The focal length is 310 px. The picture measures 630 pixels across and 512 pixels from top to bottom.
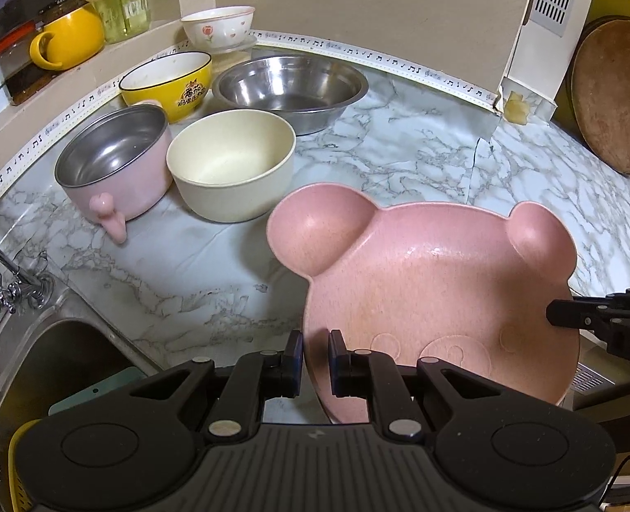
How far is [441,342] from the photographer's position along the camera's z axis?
179 millimetres

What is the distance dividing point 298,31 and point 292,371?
485 mm

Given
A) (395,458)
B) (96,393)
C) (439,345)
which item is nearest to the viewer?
(395,458)

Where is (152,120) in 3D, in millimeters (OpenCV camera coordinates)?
(-166, -139, 261)

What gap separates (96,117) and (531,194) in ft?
1.94

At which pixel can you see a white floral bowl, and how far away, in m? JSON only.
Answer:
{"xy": [218, 25], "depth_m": 0.318}

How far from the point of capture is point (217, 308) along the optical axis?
0.22 meters

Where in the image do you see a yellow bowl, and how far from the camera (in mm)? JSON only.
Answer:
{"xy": [167, 83], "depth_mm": 285}

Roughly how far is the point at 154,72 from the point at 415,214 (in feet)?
1.38

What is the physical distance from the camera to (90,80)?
0.28 m

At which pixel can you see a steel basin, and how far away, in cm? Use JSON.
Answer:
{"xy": [289, 88], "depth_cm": 38.0}

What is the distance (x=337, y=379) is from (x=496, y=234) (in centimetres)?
16.6

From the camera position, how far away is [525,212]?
196mm

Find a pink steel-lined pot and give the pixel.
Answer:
[113,163]

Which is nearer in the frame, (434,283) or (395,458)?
(395,458)

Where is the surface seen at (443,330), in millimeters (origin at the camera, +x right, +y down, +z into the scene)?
(83, 48, 183)

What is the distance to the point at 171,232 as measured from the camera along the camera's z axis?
0.26m

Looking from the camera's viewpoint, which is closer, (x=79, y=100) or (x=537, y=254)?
(x=537, y=254)

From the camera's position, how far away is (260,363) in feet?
0.30

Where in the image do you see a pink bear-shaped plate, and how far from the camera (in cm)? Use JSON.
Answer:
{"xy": [434, 294], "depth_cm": 19.2}

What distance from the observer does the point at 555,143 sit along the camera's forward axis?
42.6cm

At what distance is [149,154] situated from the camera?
217 mm

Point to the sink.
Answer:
[52,360]
